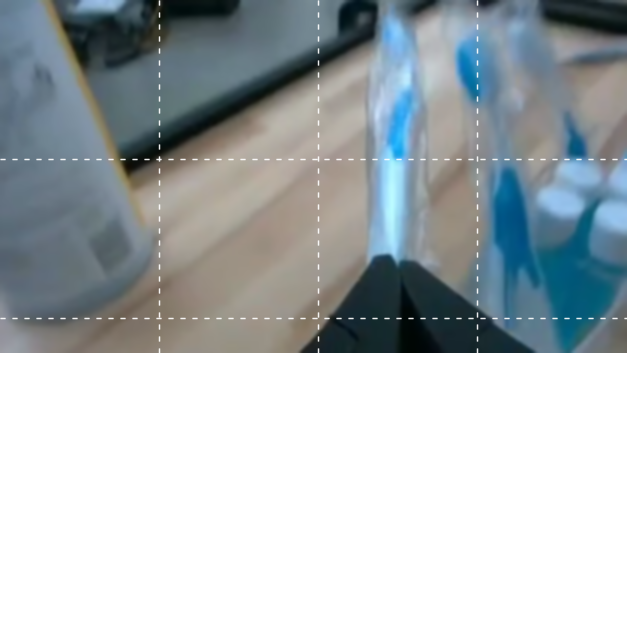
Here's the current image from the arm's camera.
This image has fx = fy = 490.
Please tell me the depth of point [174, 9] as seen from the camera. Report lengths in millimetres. 3420
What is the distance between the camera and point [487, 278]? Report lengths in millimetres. 237
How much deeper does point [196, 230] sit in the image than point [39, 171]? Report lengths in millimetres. 113
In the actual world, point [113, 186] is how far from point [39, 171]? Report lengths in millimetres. 52
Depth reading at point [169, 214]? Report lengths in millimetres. 405
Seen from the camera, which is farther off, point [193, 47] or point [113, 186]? point [193, 47]
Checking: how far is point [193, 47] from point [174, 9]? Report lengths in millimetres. 559
